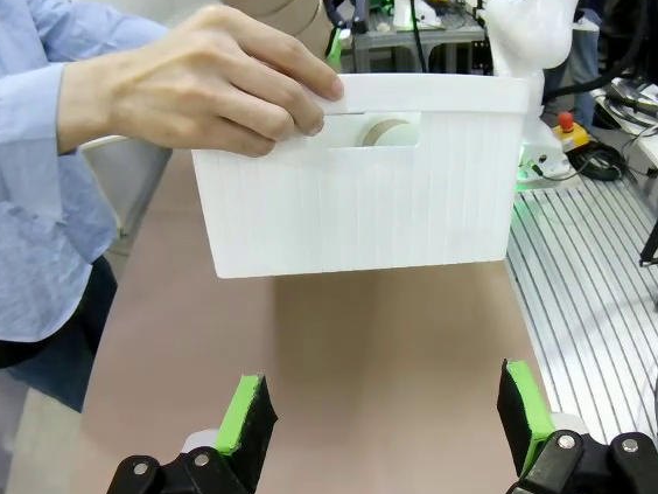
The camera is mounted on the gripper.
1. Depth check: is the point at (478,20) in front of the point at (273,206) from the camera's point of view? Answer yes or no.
no
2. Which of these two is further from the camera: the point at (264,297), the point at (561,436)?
the point at (264,297)
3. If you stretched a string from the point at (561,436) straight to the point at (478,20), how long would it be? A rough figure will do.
90in
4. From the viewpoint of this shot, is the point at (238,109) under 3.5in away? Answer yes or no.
no
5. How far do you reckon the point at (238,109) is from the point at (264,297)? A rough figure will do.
16in
